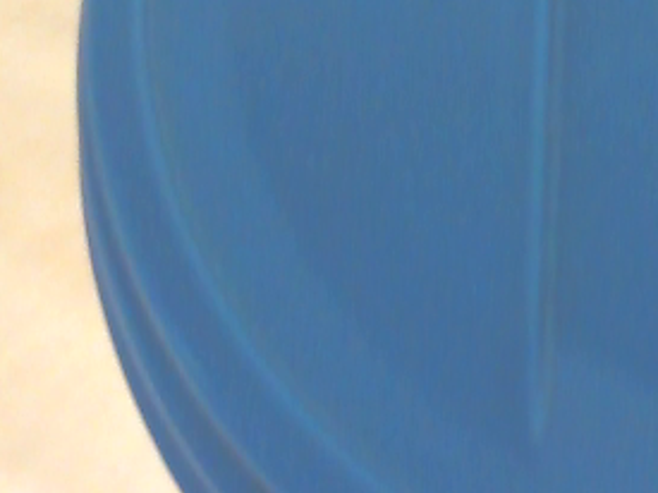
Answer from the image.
Next, the distance between point (x=58, y=269) and point (x=37, y=276). Measure in m.
0.006 m

Need depth of point (x=37, y=276) from the camera. Measure in m.
0.407 m

Find the distance between point (x=13, y=37) and point (x=27, y=376). Measure in m.
0.099 m

